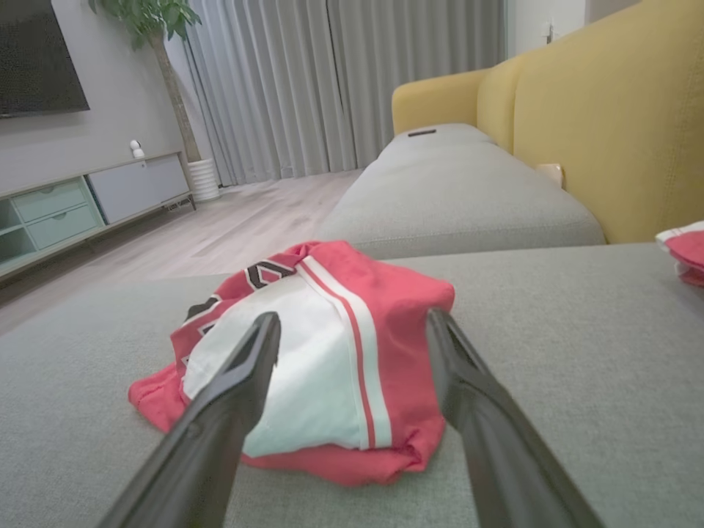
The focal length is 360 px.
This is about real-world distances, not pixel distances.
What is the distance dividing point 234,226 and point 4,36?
5.461 feet

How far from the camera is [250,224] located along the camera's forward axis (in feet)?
7.777

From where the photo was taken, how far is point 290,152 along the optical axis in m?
3.987

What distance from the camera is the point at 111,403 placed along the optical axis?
0.278 m

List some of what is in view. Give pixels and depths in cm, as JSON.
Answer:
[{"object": "garment", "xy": [318, 360], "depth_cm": 19.1}]

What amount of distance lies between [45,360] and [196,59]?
4.252 metres

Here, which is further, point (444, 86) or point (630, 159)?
point (444, 86)

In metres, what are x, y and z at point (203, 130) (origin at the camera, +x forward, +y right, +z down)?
(3.945, -1.591, -1.421)

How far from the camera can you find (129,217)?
2.456 m

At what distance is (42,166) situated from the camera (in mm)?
2271

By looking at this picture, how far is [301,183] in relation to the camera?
3588mm

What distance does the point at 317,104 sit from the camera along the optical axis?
3.757 metres

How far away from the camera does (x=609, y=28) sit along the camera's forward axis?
713mm

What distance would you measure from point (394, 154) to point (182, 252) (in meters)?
1.298

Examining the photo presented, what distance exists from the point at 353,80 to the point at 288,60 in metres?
0.661

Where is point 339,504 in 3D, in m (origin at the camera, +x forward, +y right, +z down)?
(0.178, -0.007, 0.126)

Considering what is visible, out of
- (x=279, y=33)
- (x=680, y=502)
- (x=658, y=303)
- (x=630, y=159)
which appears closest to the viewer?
(x=680, y=502)

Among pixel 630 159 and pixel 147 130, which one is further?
pixel 147 130
